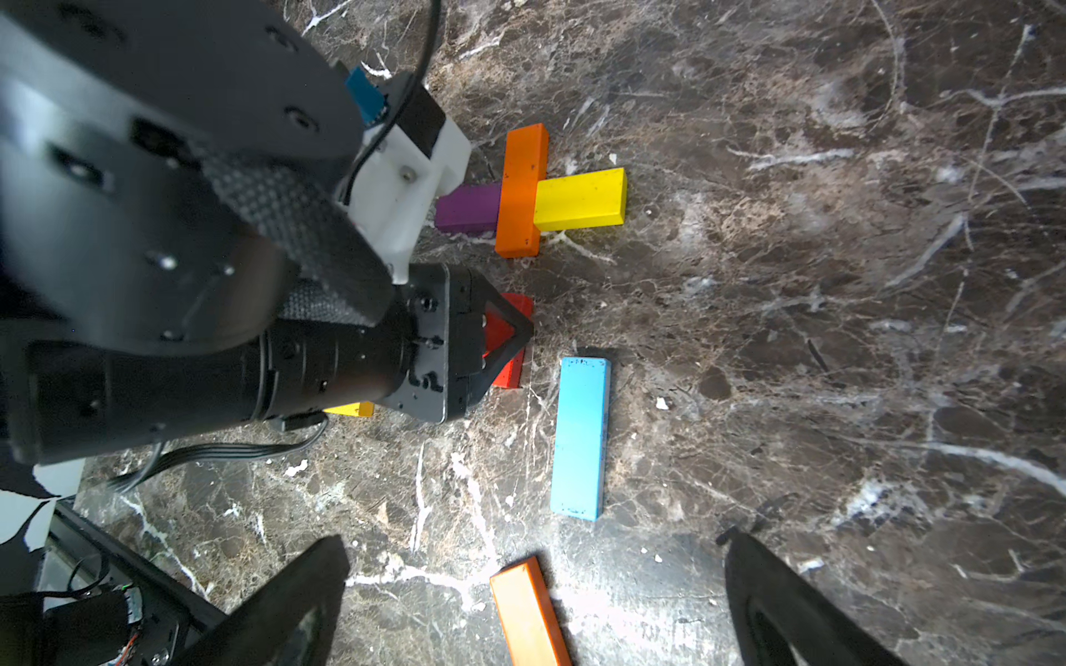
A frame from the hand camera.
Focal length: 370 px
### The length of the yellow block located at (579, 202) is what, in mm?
61 millimeters

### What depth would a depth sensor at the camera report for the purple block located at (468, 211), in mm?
286 millimeters

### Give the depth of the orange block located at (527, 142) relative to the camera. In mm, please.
272 millimeters

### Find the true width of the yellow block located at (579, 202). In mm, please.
33 millimeters

